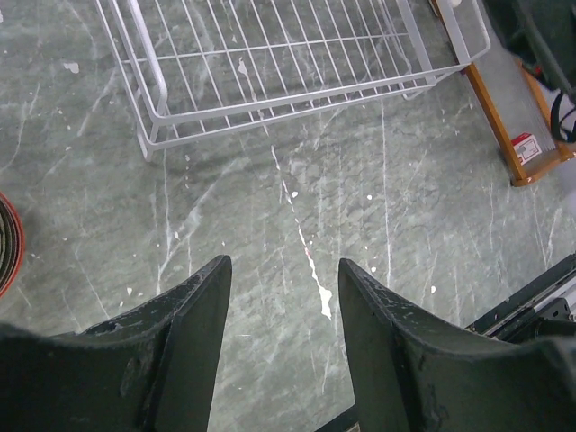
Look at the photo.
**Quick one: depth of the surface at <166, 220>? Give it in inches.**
Its depth is about 13.8 in.

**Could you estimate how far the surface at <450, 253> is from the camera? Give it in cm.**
52.1 cm from the camera.

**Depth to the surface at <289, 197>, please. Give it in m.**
0.417 m or so.

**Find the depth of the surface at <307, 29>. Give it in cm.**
About 47.5 cm from the camera.

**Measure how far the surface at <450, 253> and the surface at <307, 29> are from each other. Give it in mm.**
Roughly 379 mm in a straight line.

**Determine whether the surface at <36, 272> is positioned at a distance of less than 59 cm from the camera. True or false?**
True

